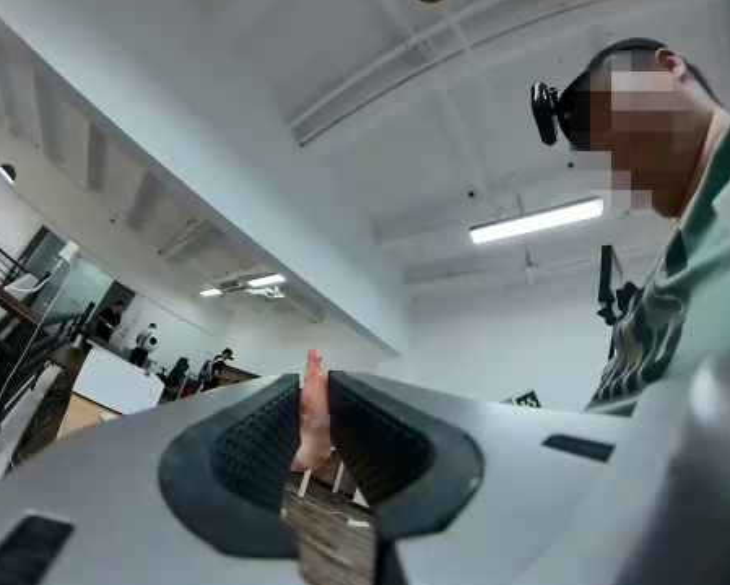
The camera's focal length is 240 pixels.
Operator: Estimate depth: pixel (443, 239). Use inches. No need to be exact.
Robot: 118 inches
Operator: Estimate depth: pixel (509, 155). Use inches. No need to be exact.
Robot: 80 inches
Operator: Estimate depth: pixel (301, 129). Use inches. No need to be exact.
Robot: 80 inches
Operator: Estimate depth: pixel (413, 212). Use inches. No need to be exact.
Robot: 112 inches
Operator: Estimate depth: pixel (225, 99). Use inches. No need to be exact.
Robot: 57 inches
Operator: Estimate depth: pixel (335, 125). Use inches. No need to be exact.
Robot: 76 inches
